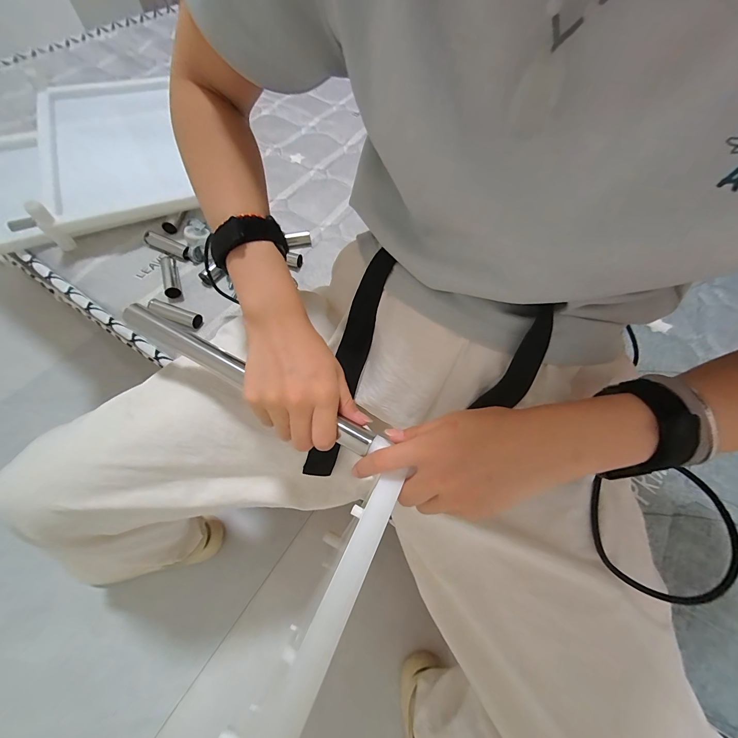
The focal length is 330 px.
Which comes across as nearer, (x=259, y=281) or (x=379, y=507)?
(x=379, y=507)

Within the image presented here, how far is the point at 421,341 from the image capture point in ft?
0.935

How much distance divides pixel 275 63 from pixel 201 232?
388 millimetres

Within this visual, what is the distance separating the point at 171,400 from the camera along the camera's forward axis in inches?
12.64

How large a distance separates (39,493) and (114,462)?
0.066m

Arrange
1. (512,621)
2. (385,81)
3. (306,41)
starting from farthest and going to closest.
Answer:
(512,621), (306,41), (385,81)

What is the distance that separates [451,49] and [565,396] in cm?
24.9

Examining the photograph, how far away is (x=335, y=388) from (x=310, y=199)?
530mm

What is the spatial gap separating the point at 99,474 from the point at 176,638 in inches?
21.67

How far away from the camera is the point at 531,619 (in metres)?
0.277

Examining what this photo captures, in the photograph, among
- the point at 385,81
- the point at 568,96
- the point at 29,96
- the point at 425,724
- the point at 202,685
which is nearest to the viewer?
the point at 568,96

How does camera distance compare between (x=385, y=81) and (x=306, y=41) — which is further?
(x=306, y=41)

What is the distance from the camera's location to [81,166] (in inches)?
24.35

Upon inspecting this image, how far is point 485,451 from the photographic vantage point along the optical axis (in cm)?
22.5

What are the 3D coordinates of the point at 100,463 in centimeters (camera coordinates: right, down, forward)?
(-24.4, 8.6, 29.9)

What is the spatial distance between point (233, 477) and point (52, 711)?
2.082 feet

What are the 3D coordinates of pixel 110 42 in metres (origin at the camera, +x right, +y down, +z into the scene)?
(-0.746, -0.943, 0.951)

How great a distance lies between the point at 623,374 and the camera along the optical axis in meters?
0.287

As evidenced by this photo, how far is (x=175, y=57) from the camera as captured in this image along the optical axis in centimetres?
26.5

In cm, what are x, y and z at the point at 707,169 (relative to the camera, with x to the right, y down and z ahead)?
(13.7, -8.1, 13.3)

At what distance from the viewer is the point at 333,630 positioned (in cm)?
19.3

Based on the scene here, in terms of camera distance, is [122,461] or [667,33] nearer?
[667,33]

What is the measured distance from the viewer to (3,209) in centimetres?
56.1
